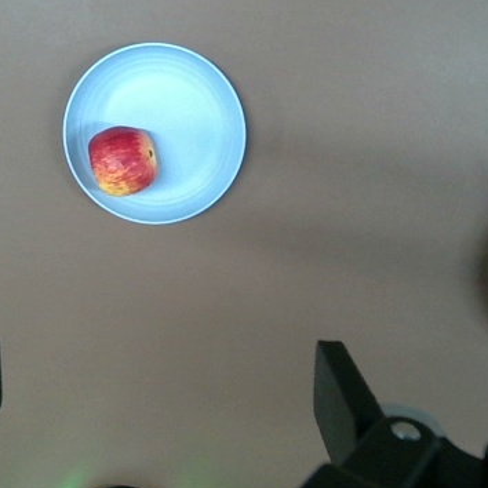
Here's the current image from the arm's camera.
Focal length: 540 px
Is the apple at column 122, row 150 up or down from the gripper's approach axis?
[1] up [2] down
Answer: 1
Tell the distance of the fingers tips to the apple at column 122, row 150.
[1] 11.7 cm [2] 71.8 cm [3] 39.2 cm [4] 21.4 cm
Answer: 3
